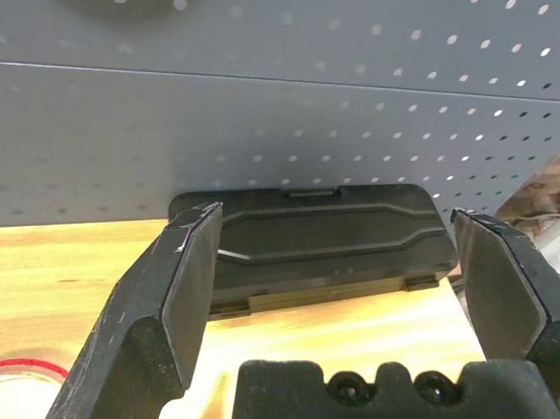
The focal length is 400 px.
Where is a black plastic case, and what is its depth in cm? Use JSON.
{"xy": [315, 245], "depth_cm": 26.5}
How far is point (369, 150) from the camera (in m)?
0.284
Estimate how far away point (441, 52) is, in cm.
23.7
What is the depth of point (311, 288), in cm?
24.8
